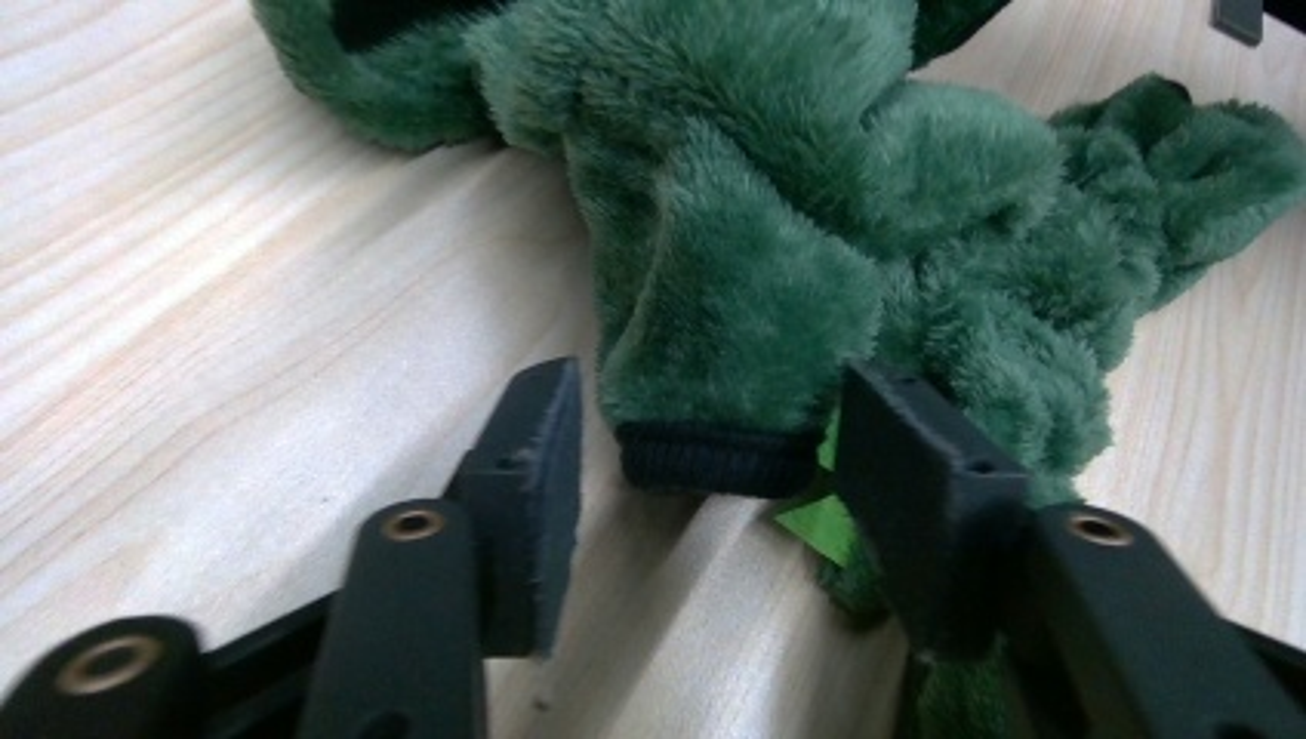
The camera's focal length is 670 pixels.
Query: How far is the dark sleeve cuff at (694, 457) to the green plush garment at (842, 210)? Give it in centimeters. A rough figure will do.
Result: About 4 cm
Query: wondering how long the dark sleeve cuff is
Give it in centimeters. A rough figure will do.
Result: About 3 cm
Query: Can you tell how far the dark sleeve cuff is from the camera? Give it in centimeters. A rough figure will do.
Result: About 9 cm
